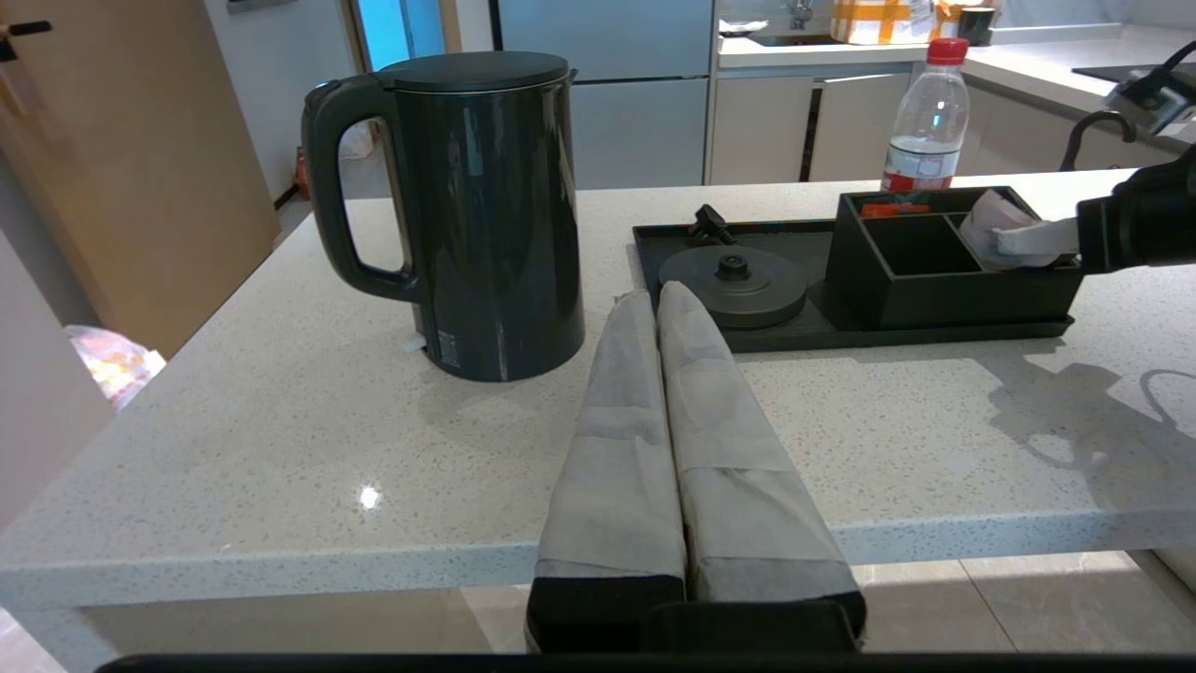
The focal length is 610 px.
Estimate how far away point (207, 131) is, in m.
2.287
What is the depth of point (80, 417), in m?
1.525
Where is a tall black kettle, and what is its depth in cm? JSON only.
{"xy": [471, 108], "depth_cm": 37.8}
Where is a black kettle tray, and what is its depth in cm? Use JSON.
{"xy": [824, 328], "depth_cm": 54.0}
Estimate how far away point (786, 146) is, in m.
2.036
